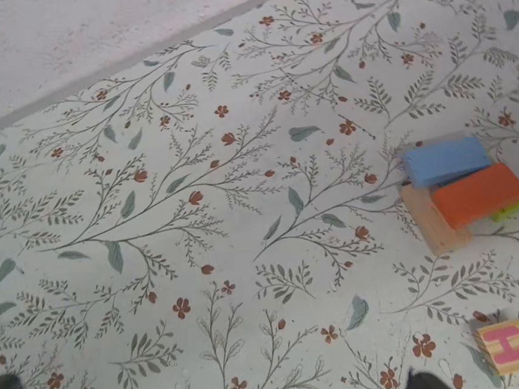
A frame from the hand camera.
Prompt: Next: overall length of the orange block at (485, 192).
Response: 2.6 inches

